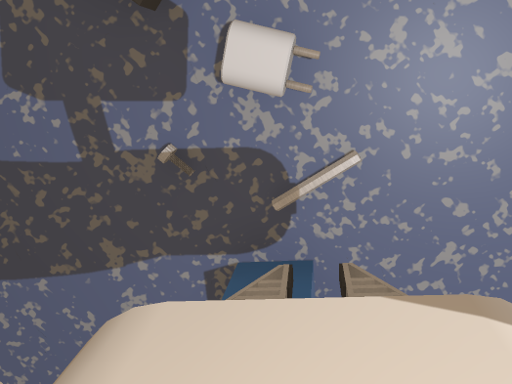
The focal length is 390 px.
Q: Could you estimate how far the bolt is from the fingertips of the gripper?
(A) 15 millimetres
(B) 137 millimetres
(C) 66 millimetres
(D) 31 millimetres
A: (B) 137 millimetres
Q: Could you estimate how far the driver bit is from the fingertips of the gripper?
(A) 63 millimetres
(B) 105 millimetres
A: (B) 105 millimetres
Q: Could you estimate how far the charger is from the fingertips of the gripper?
(A) 180 millimetres
(B) 120 millimetres
A: (B) 120 millimetres
Q: Could you estimate how far the point at (x=114, y=128) is from the fingertips of the gripper?
(A) 173 millimetres
(B) 284 millimetres
A: (A) 173 millimetres
Q: Could you estimate how far the point at (x=508, y=147) is from the fingertips of the gripper?
(A) 17 millimetres
(B) 76 millimetres
(C) 161 millimetres
(D) 36 millimetres
A: (C) 161 millimetres
